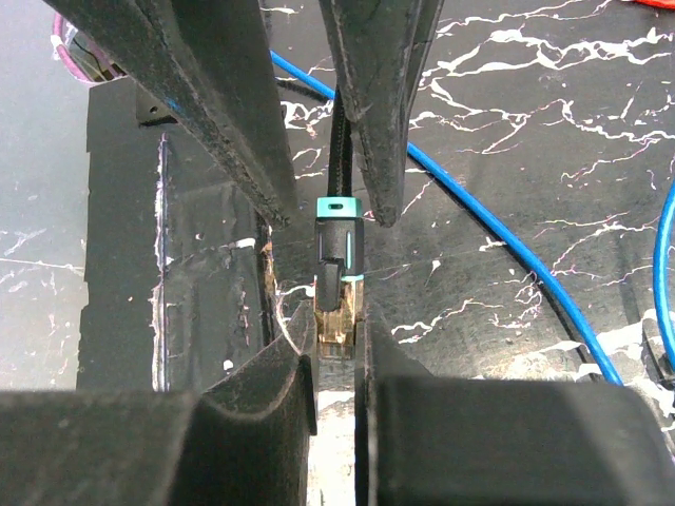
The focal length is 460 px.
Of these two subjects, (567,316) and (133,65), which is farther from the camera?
(567,316)

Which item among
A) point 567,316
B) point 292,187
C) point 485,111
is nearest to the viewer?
point 292,187

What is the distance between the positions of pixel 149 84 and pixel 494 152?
23.9 centimetres

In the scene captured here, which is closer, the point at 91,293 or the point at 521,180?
the point at 521,180

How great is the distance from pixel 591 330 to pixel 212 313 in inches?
8.43

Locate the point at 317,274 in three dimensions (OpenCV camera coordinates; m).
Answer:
(-0.005, 0.006, 0.121)

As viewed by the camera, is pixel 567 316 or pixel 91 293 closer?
pixel 567 316

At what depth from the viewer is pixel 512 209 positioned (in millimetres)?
268

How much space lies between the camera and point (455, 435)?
0.030 m

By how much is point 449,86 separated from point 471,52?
33mm

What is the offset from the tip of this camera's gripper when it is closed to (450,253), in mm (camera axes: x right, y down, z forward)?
(65, -19, 116)

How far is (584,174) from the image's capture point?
10.47 inches

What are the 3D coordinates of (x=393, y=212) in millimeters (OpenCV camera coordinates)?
(14, -10, 115)

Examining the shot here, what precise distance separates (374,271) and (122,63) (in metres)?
0.201

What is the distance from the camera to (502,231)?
257mm

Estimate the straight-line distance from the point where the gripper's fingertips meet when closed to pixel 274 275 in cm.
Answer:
14.2

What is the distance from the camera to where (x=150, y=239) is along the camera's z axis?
0.311 m

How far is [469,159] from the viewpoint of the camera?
0.937 feet

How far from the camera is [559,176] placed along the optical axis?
26.9 centimetres

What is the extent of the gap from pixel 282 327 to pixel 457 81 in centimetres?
20.2

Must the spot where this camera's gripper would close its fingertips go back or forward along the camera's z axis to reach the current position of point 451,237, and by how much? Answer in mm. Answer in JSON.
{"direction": "forward", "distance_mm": 120}

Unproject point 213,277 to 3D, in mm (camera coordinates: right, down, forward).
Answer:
(-78, 16, 294)

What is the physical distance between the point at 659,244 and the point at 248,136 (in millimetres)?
218

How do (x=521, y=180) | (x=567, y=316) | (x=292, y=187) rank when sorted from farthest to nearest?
(x=521, y=180) > (x=567, y=316) > (x=292, y=187)

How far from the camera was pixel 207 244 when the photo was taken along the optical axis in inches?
11.98

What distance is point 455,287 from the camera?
257 mm

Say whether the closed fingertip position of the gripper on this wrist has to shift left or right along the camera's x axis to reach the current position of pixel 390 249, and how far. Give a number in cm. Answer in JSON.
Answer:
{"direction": "right", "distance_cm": 3.1}
